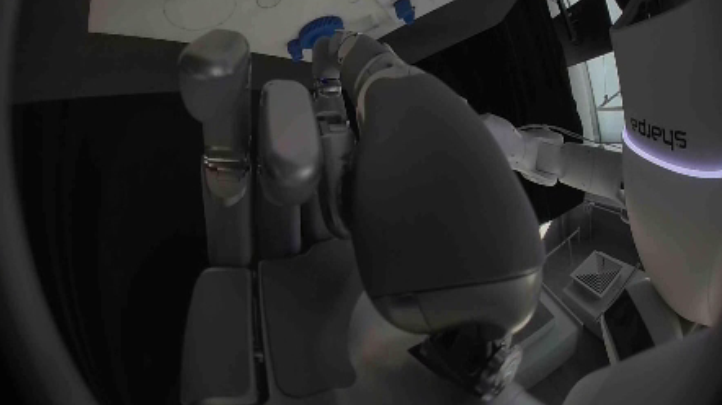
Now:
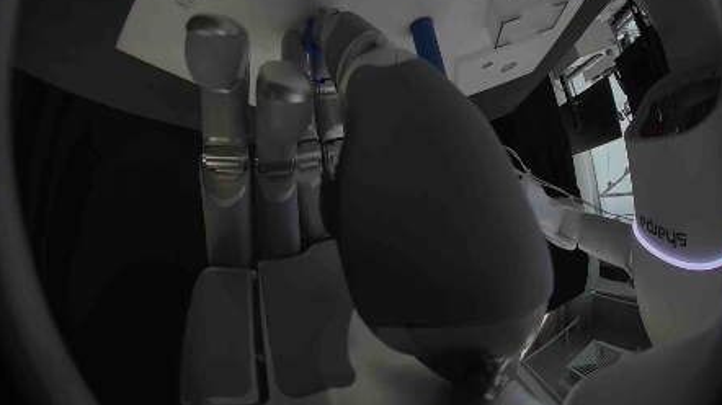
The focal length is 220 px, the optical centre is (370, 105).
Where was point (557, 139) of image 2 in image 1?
[551, 50]
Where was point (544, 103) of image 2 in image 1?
[537, 15]
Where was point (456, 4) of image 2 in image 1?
out of view
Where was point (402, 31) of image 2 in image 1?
out of view
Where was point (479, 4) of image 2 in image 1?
out of view
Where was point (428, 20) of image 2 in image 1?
out of view
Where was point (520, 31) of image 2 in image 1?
out of view
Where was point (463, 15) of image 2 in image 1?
out of view
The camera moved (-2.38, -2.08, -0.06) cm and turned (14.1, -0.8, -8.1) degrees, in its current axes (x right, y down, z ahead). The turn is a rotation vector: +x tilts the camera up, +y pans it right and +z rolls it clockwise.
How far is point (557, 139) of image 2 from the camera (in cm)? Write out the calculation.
In image 1: (551, 50)
Lens distortion: too large to triangulate
Depth by eye: about 124.7 cm
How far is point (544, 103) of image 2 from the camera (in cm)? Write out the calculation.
In image 1: (537, 15)
Lens distortion: too large to triangulate
Depth by eye: about 132.8 cm
